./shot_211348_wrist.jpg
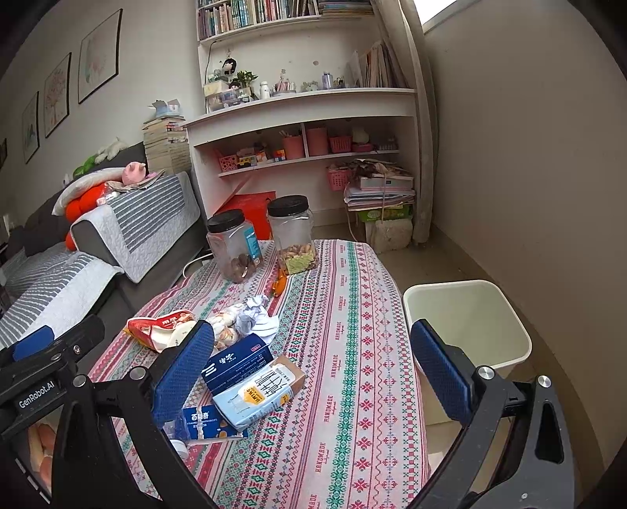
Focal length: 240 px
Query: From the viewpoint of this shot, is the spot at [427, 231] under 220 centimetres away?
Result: yes
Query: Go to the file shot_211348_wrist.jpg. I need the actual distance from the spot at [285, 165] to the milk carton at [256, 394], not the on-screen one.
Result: ~128.7 centimetres
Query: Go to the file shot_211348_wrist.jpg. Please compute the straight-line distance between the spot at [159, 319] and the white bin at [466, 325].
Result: ~68.9 centimetres
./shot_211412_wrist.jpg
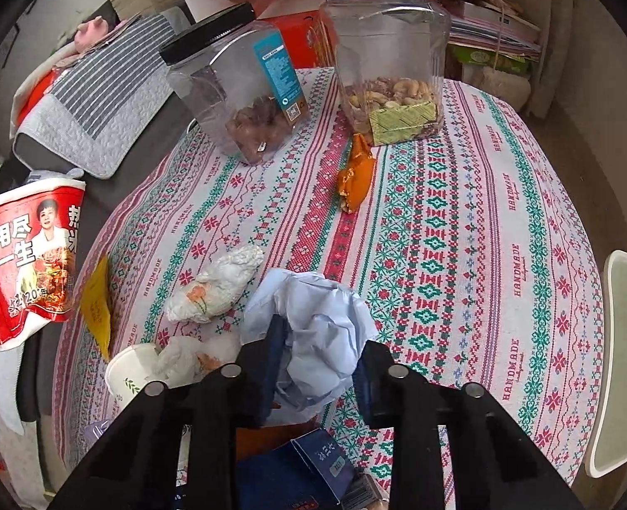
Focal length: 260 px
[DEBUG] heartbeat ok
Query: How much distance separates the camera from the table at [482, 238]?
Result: ~16.2 centimetres
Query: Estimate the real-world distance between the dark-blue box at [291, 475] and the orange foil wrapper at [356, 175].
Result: ~20.3 centimetres
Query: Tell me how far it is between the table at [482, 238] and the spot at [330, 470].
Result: ~18.1 centimetres
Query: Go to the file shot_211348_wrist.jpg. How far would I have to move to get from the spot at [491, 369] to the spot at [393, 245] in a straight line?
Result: ~108.7 centimetres
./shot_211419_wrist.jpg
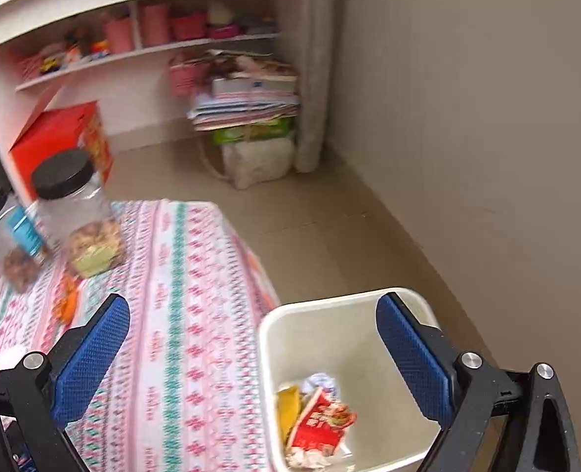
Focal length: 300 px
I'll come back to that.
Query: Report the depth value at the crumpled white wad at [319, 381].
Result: ~48.1 centimetres
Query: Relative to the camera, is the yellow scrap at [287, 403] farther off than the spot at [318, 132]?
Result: no
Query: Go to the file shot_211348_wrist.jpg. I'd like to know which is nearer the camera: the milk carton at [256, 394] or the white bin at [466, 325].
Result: the milk carton
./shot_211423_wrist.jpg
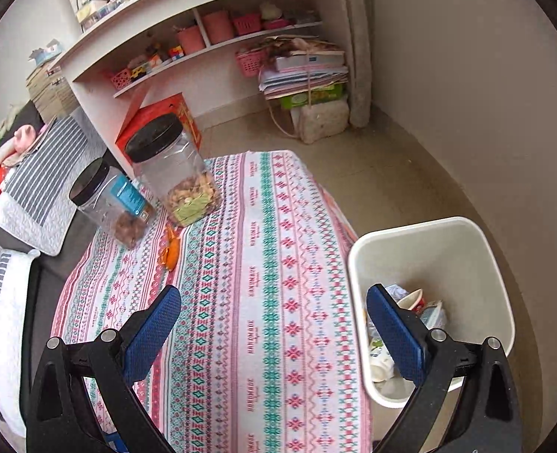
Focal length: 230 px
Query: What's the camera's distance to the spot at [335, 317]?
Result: ~24.3 centimetres
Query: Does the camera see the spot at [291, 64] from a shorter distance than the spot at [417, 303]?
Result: no
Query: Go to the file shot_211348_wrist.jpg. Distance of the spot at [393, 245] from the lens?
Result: ~110.0 centimetres
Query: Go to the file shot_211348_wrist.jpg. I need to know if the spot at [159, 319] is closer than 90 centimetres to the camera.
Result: yes
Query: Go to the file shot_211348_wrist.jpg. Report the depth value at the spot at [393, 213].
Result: ~105.0 centimetres
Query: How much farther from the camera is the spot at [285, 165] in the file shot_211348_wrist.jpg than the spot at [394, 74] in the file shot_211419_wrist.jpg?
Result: 70.0 centimetres
